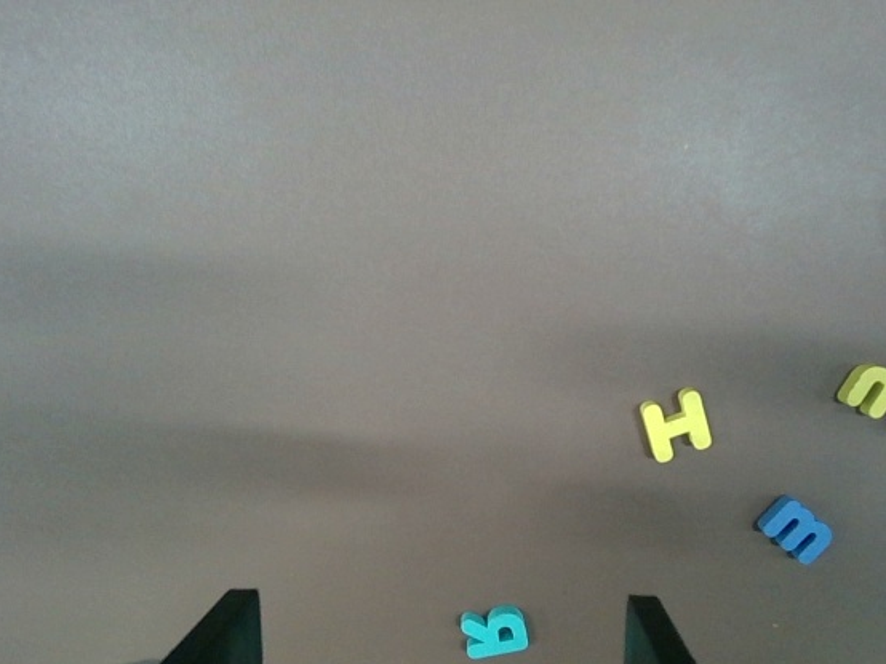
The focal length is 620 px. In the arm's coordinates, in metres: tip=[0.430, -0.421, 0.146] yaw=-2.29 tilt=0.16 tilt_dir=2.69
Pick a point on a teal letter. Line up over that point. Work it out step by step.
Teal letter: at (498, 632)
Going straight down, the gripper lands at: (449, 441)
Offset right in the picture ≈ 0.023 m
Offset up in the picture ≈ -0.113 m
Picture right, in the arm's axes = (cos(yaw), sin(yaw)) = (cos(-2.29), sin(-2.29)) = (-0.659, -0.752)
Picture up, in the arm's axes = (-sin(yaw), cos(yaw)) = (0.752, -0.659)
Move = offset right × picture right + offset up × picture up = 0.023 × (-0.659, -0.752) + (-0.113) × (0.752, -0.659) = (-0.100, 0.057) m
Goal = tip + move = (0.430, -0.421) + (-0.100, 0.057) = (0.330, -0.364) m
Length of the move = √((-0.100)² + 0.057²) = 0.115 m
Lined up already (within 0.02 m)? 0.115 ≥ 0.02, so no
